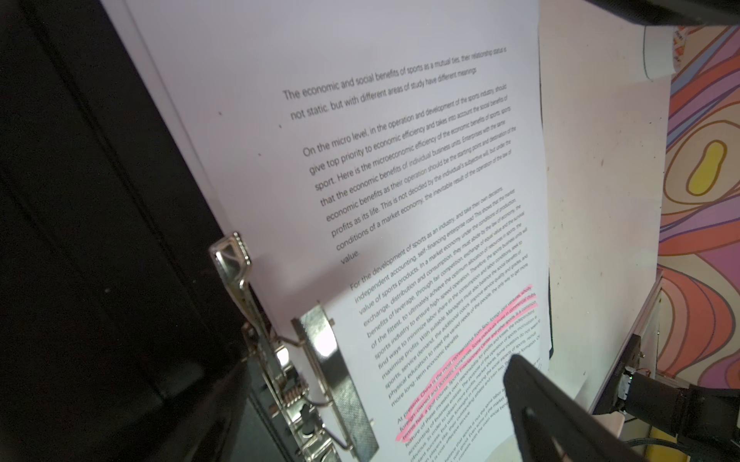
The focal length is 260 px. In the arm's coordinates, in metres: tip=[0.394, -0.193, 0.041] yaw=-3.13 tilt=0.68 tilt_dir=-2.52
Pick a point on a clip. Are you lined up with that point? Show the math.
Clip: pixel (332, 360)
Going straight down, the gripper lands at: (333, 340)
Offset right in the image ≈ -0.013 m
Offset up in the image ≈ 0.008 m (as if seen from straight overhead; perspective puts the point's pixel below the landing spot)
Image right, in the arm's axes = (cos(yaw), sin(yaw)) = (cos(-3.13), sin(-3.13)) = (-1.000, -0.012)
Image up, in the arm's axes = (-sin(yaw), cos(yaw)) = (0.012, -1.000)
Move = offset right × image right + offset up × image up = -0.013 × (-1.000, -0.012) + 0.008 × (0.012, -1.000) = (0.013, -0.008) m
New position = tip + move = (0.394, -0.193) + (0.013, -0.008) = (0.407, -0.201) m
Length of the move = √(0.013² + (-0.008)²) = 0.015 m
Lined up (within 0.02 m)? 0.015 < 0.02, so yes
